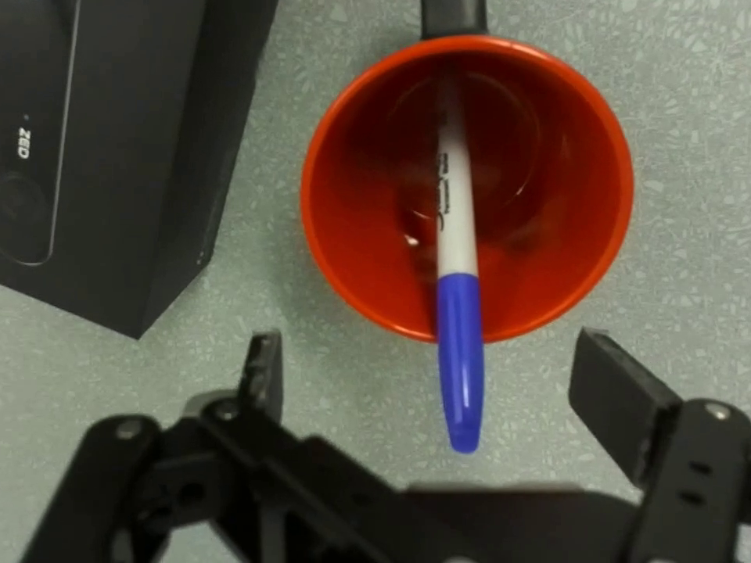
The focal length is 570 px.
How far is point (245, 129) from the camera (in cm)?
25.0
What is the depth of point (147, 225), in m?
0.20
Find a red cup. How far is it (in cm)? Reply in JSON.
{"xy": [547, 139], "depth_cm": 19.7}
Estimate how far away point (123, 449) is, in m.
0.10
